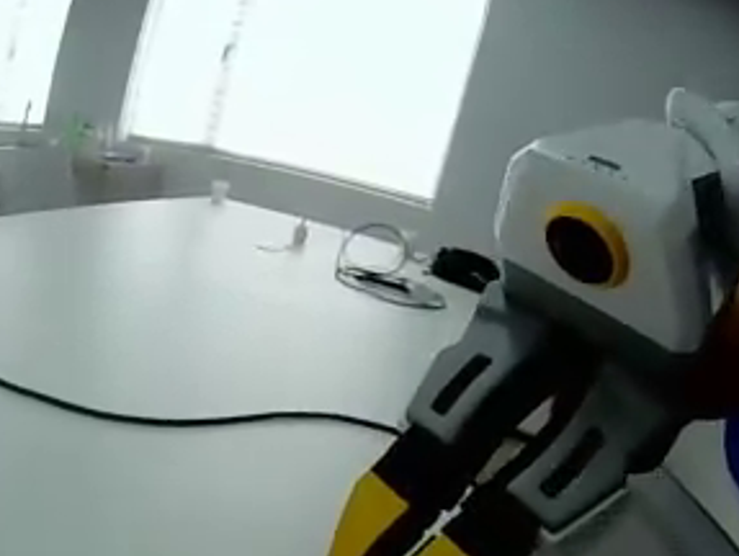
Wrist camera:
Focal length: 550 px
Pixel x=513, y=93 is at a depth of 225.9 cm.
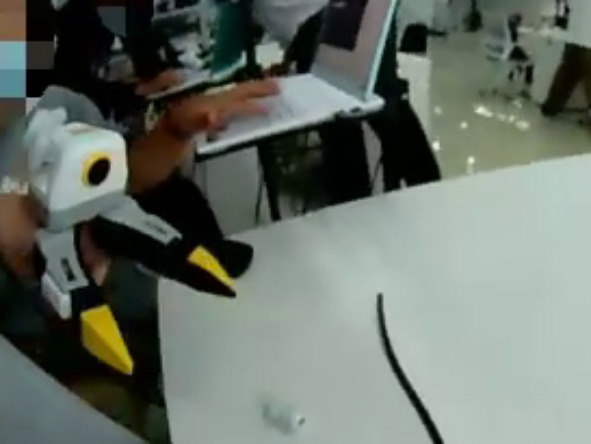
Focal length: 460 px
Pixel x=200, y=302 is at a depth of 52.6 cm.
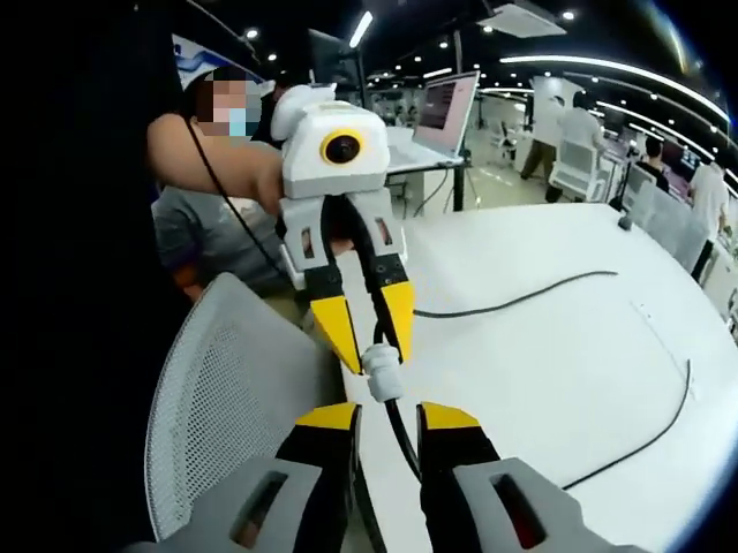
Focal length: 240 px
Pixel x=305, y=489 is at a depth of 4.4 cm.
